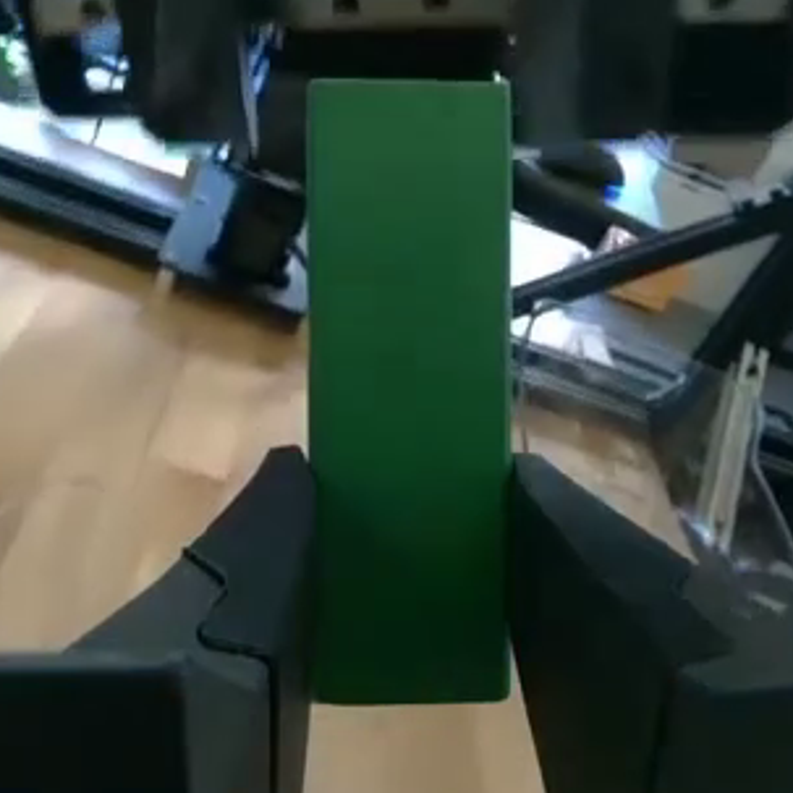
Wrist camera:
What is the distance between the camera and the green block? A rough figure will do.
Approximately 10 cm.
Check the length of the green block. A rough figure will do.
It's 7 cm long.
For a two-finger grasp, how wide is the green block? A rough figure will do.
That'd be about 2 cm.
